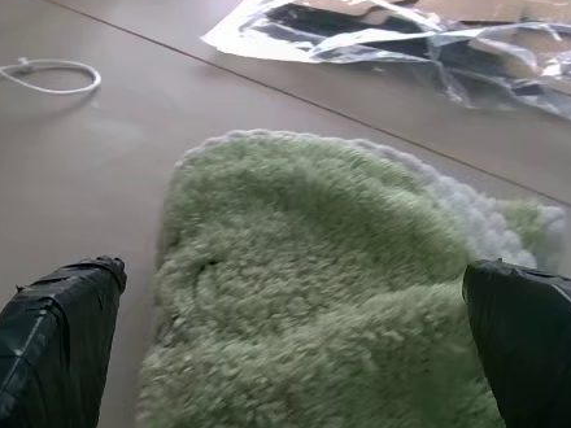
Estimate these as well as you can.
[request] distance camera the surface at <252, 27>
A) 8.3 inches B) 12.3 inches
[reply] B
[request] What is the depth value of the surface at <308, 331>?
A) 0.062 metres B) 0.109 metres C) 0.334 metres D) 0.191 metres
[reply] B
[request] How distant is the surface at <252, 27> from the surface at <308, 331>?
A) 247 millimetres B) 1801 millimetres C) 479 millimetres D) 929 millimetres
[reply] A
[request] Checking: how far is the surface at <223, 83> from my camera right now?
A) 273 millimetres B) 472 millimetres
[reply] A
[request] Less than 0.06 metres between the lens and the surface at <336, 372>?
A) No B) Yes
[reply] A
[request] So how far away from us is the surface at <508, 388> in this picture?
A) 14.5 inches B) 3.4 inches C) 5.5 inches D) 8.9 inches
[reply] B
